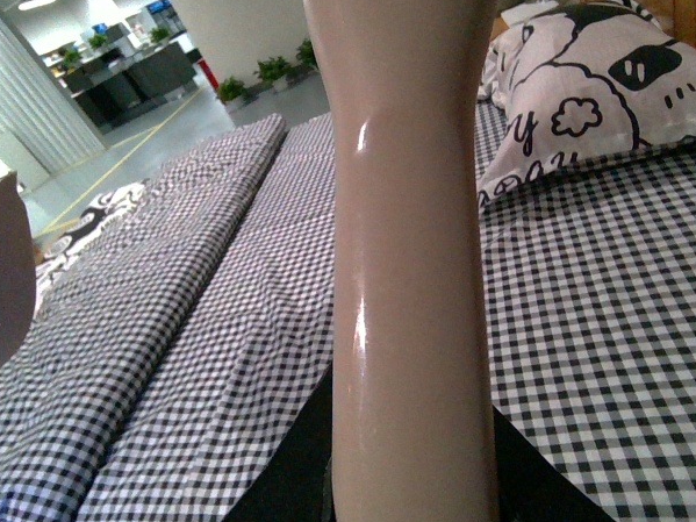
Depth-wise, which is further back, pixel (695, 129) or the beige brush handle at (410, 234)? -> Pixel (695, 129) is farther.
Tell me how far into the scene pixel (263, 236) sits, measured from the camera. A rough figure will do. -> It's roughly 113 cm from the lens.
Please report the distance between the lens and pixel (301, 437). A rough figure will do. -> Close to 8 cm.
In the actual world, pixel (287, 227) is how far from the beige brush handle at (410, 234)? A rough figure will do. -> About 106 cm, straight-line.
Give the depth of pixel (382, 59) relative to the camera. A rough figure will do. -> 8 cm from the camera.
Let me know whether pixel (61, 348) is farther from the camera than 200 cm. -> No
